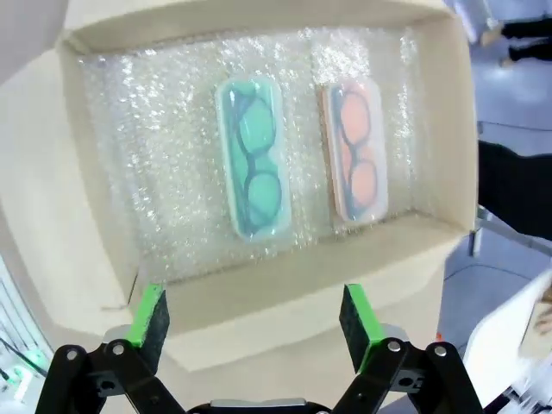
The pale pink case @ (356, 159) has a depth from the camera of 323 mm.
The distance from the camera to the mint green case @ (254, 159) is 292 mm.
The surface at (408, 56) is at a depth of 314 mm.
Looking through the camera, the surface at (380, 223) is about 377 mm away.
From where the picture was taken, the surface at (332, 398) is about 477 mm away.
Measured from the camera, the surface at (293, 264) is 329 mm away.
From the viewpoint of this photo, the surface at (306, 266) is 320 mm away.
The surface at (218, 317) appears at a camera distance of 263 mm.
